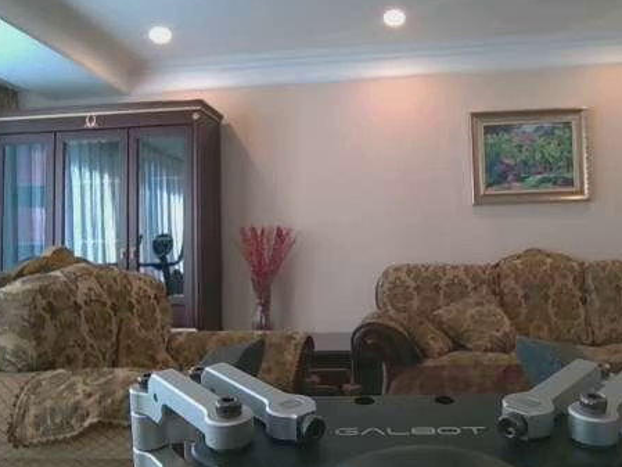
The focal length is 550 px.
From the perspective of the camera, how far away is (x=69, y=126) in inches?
148.89

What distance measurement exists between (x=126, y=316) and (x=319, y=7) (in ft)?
6.95

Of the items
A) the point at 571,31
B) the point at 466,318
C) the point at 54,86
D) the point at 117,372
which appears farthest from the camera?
the point at 54,86

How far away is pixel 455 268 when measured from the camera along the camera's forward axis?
341.2 centimetres

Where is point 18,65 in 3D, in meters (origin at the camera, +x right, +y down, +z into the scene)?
(-1.887, -1.090, 3.699)

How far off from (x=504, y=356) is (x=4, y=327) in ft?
7.52

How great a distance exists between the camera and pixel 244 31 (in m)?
3.59

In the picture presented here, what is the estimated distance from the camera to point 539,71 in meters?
3.65

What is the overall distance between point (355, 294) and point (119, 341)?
198.7cm

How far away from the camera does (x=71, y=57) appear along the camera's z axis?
3.53 metres

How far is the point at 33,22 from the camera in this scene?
10.426ft

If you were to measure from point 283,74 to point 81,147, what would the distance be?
1465 millimetres

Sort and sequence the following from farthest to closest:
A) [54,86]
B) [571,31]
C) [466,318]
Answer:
[54,86], [571,31], [466,318]

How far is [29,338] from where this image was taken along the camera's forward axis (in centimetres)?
167.9

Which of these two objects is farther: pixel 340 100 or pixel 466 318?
pixel 340 100

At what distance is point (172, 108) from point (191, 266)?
40.55 inches

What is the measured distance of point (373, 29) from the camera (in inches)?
139.48

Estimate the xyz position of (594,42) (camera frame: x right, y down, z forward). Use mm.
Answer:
(1956, -1321, 3559)

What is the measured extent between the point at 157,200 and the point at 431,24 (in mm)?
2134

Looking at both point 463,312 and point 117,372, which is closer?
point 117,372

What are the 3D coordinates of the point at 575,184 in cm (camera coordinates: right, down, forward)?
(179.7, -32.9, 354.7)

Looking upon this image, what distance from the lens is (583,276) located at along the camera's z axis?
10.738 ft

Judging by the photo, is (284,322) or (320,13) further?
(284,322)
